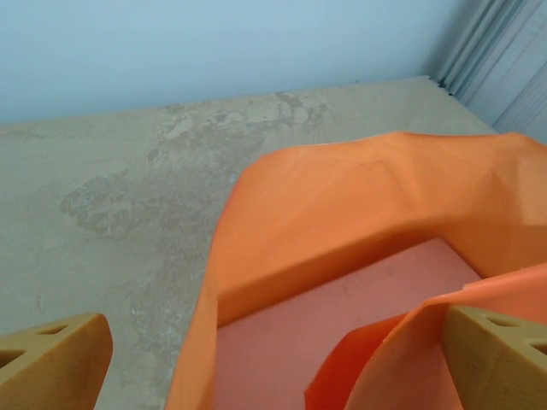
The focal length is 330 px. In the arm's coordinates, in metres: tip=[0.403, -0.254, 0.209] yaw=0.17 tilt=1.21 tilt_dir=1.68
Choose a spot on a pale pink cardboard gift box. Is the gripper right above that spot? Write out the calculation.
Pale pink cardboard gift box: at (358, 295)
Spot straight below the gripper: below the image
Gap right in the image ≈ 0.049 m
Gap up in the image ≈ 0.037 m
Image right, in the arm's axes = (cos(yaw), sin(yaw)) = (cos(0.17), sin(0.17)) = (0.986, 0.169)
Image up, in the arm's axes = (-sin(yaw), cos(yaw)) = (-0.169, 0.986)
Move = gap right × image right + gap up × image up = 0.049 × (0.986, 0.169) + 0.037 × (-0.169, 0.986) = (0.042, 0.045) m
New position = tip + move = (0.403, -0.254) + (0.042, 0.045) = (0.445, -0.209) m
Length of the move = √(0.042² + 0.045²) = 0.062 m
Lined up (within 0.02 m)? 0.062 ≥ 0.02, so no
